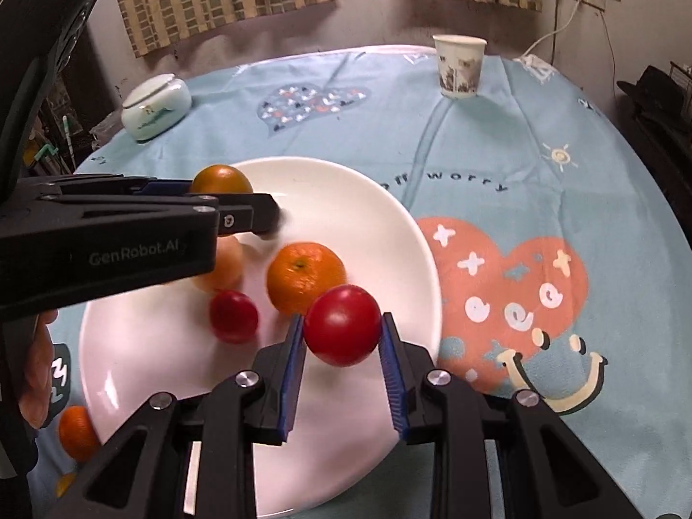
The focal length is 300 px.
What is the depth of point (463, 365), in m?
0.151
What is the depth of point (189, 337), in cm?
18.0
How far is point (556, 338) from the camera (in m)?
0.146
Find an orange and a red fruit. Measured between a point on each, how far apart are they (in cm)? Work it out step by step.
Orange: at (305, 283), depth ~ 15.3 cm
Red fruit: at (342, 324), depth ~ 10.2 cm
Difference in the image plane ~ 2.1 cm
Depth difference = 15.3 - 10.2 = 5.1 cm
Distance = sqrt(difference in the image plane**2 + depth difference**2) = sqrt(2.1**2 + 5.1**2) = 5.5 cm
